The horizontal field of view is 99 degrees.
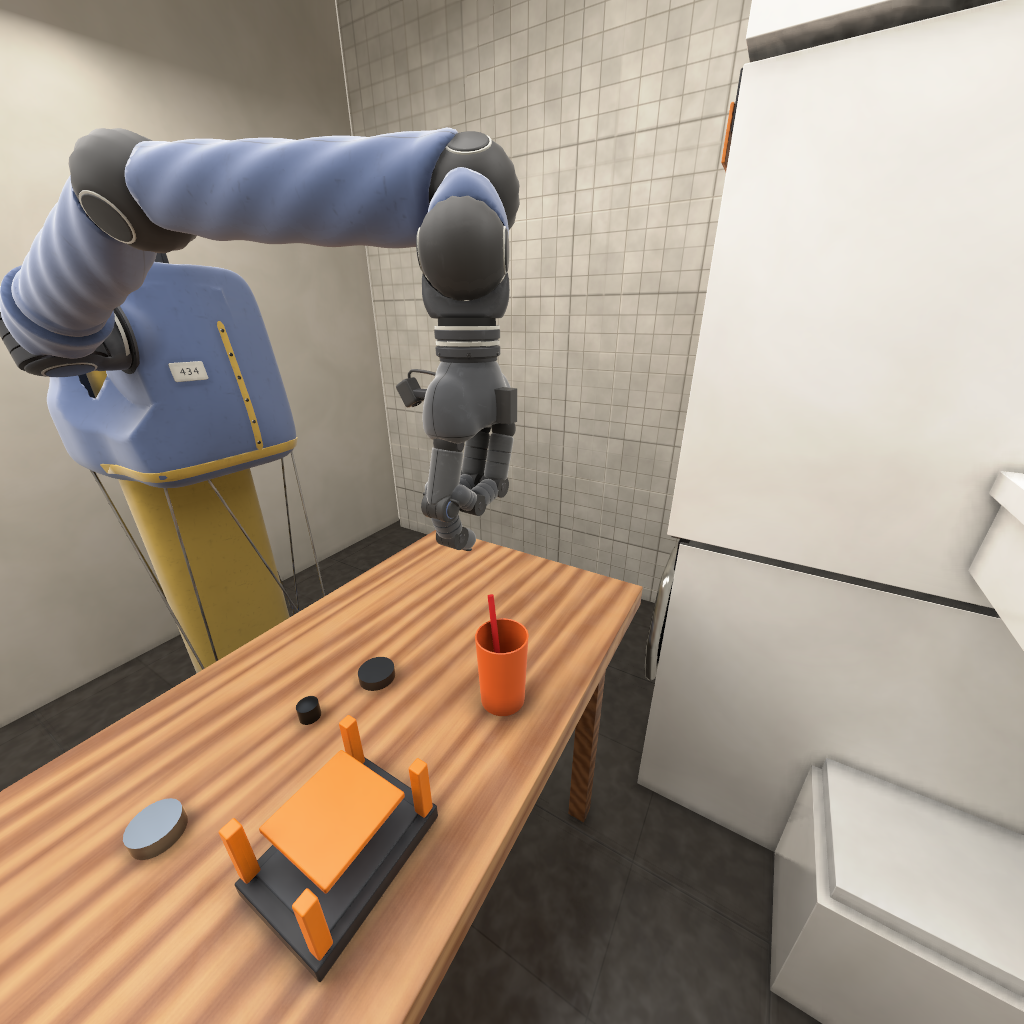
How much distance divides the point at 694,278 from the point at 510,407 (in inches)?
63.82

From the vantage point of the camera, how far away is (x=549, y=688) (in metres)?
0.720

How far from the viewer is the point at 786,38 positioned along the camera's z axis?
2.104 ft

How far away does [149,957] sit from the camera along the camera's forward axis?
41.9 cm

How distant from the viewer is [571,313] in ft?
6.264

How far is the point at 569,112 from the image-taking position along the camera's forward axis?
164.4cm

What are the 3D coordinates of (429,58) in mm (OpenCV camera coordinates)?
(-350, -1924, 1831)

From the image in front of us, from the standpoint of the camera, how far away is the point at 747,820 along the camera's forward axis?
1195 mm

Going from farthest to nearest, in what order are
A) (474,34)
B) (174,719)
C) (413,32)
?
1. (413,32)
2. (474,34)
3. (174,719)

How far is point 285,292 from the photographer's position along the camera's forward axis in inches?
82.66

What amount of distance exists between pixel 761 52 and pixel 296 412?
222.2cm

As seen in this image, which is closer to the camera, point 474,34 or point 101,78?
point 101,78

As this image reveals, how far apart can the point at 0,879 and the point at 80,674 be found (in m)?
1.714

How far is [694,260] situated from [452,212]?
64.28 inches

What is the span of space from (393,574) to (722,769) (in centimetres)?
103.0

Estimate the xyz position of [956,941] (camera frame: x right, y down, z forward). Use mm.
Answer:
(736, 711, 715)

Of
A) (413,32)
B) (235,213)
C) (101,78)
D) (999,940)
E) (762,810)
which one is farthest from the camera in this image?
(413,32)

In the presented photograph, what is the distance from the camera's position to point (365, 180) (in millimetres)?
396

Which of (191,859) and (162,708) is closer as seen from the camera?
(191,859)

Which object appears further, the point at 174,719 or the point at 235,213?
the point at 174,719

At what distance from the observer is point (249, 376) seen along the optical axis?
1104 millimetres

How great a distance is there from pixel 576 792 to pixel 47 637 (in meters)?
1.984

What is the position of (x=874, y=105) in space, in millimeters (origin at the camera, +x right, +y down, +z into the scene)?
(517, -580, 616)
